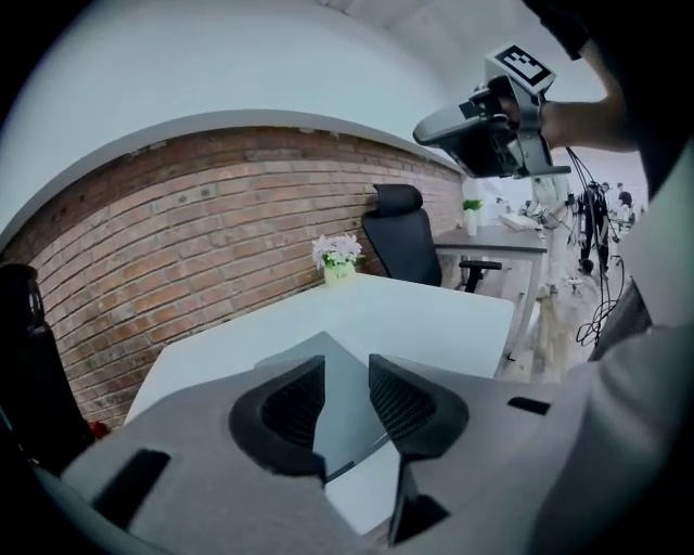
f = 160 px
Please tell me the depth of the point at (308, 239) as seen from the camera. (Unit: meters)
0.671 m

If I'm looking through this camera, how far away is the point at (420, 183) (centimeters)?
110.6 cm

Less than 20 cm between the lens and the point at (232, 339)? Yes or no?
no

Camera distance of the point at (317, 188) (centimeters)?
65.9 cm

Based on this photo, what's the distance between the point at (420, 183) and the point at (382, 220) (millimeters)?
684 mm

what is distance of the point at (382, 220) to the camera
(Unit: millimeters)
775 mm

